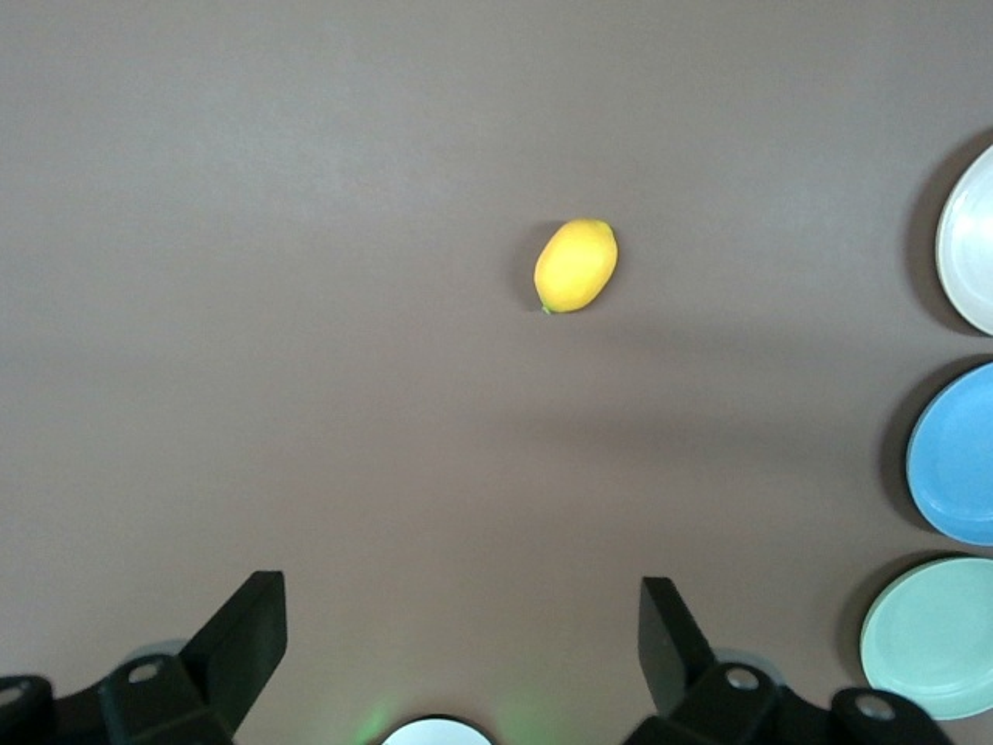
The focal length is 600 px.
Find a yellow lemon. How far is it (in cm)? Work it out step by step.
Pixel: (577, 263)
Edge pixels: (544, 311), (604, 222)
Apparent size = √((604 - 544)² + (311 - 222)²) = 107 px
Real size ≈ 9.3 cm
Depth = focal length × real size / apparent size = 600 × 9.3 / 107 = 52.1 cm
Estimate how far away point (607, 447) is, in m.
0.613
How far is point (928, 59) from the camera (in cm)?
52.7
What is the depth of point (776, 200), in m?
0.555
